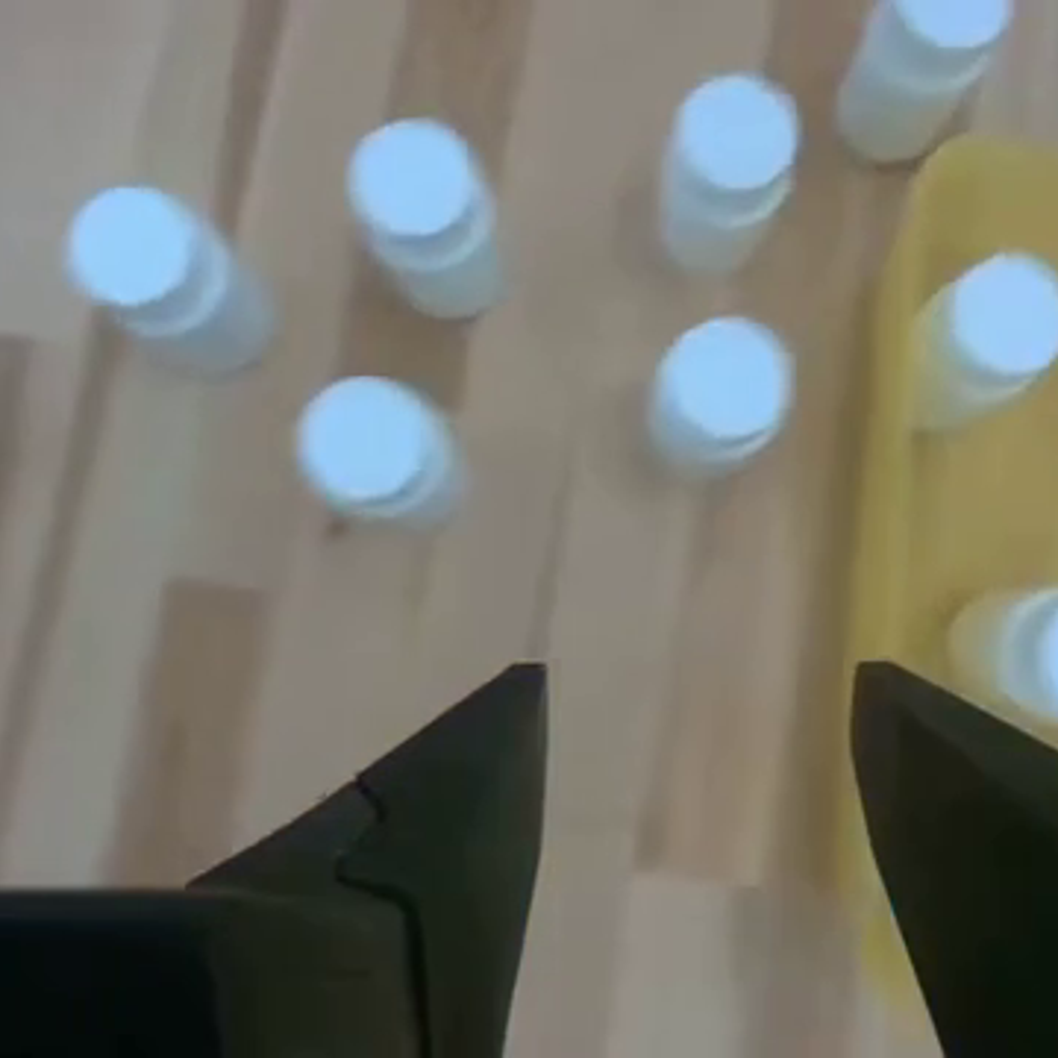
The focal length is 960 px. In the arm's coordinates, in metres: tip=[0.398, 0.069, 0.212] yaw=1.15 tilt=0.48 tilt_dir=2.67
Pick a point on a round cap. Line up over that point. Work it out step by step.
Round cap: pixel (415, 180)
Where the gripper would land: (626, 662)
Offset right in the image ≈ -0.063 m
Offset up in the image ≈ 0.138 m
Image right, in the arm's axes = (cos(yaw), sin(yaw)) = (cos(1.15), sin(1.15)) = (0.408, 0.913)
Image up, in the arm's axes = (-sin(yaw), cos(yaw)) = (-0.913, 0.408)
Move = offset right × image right + offset up × image up = -0.063 × (0.408, 0.913) + 0.138 × (-0.913, 0.408) = (-0.152, -0.001) m
Target = tip + move = (0.398, 0.069) + (-0.152, -0.001) = (0.246, 0.068) m
Distance to move = √((-0.152)² + (-0.001)²) = 0.152 m
Lined up before moving (within 0.02 m)? 0.152 ≥ 0.02, so no
